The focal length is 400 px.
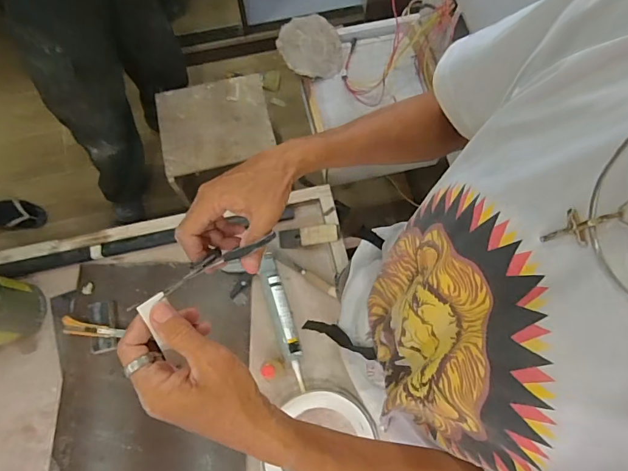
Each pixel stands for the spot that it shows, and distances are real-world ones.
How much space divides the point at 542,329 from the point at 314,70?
3.252ft

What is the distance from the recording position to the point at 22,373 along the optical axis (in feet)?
3.40

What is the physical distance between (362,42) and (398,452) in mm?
1091

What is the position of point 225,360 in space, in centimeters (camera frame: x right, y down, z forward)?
(-6.5, 9.1, 29.4)

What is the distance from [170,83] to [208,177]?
0.40 m

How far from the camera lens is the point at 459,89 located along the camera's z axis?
39.2 centimetres

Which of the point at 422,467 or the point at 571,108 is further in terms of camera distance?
the point at 422,467

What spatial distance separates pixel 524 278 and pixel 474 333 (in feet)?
0.20

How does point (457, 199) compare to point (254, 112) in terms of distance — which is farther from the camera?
point (254, 112)

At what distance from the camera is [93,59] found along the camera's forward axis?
99.5 centimetres

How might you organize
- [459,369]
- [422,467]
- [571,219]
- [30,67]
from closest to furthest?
[571,219], [459,369], [422,467], [30,67]

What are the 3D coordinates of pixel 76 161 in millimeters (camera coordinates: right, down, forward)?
(-936, -291, 1580)

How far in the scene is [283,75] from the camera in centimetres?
172.5

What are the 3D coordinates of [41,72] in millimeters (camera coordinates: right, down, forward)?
(-634, -380, 933)

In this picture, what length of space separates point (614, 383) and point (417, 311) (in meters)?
0.17

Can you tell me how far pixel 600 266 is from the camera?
199 millimetres

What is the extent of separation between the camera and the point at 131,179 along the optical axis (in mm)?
1401

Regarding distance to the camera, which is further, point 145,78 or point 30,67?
point 145,78

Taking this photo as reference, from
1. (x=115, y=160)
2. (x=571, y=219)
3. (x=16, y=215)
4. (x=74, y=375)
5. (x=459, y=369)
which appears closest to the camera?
(x=571, y=219)

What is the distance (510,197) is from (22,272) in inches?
48.87

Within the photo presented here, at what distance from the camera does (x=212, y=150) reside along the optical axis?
1.26 meters

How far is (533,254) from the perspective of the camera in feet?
0.78

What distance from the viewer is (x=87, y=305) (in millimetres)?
1069
